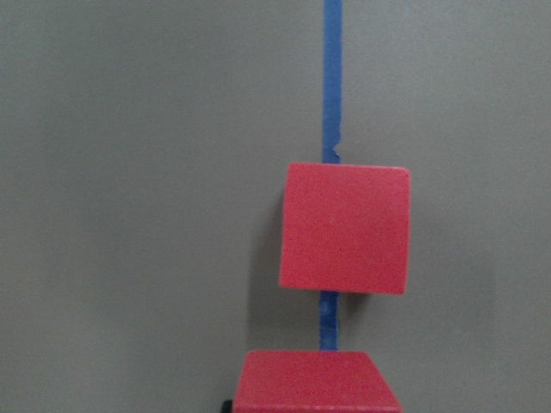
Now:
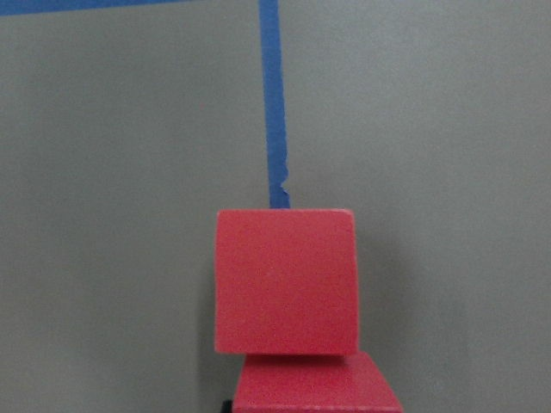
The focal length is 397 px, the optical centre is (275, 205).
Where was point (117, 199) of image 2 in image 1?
[181, 152]
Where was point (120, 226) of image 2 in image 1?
[184, 177]
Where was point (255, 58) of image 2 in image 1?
[316, 27]
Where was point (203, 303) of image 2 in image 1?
[256, 251]
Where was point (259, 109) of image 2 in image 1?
[317, 76]
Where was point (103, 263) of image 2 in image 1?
[167, 209]
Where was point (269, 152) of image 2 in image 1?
[324, 117]
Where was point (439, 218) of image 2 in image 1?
[478, 188]
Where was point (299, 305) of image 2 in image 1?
[356, 251]
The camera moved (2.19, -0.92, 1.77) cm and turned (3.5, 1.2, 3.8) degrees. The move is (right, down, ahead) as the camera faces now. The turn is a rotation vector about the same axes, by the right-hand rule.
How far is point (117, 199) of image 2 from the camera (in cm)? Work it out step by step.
In image 1: (181, 152)
Lens distortion: small
Corrected for the turn = (181, 152) rotated by (-3.5, -1.2, -3.8) degrees = (170, 183)
Parallax in x = 170 - 117 = 53 px
Pixels from centre = 170 - 275 = -105 px
Depth = (focal length · move right - pixels from centre · move ahead) / parallax = (397 · 2.19 - (-105) · 1.77) / 53 = (869.43 - (-185.85)) / 53 = 1055.28 / 53 = 19.9 cm
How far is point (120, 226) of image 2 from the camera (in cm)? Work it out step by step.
In image 1: (184, 177)
Lens distortion: small
Corrected for the turn = (184, 177) rotated by (-3.5, -1.2, -3.8) degrees = (175, 208)
Parallax in x = 175 - 120 = 55 px
Pixels from centre = 175 - 275 = -100 px
Depth = (focal length · move right - pixels from centre · move ahead) / parallax = (397 · 2.19 - (-100) · 1.77) / 55 = (869.43 - (-177)) / 55 = 1046.43 / 55 = 19.0 cm
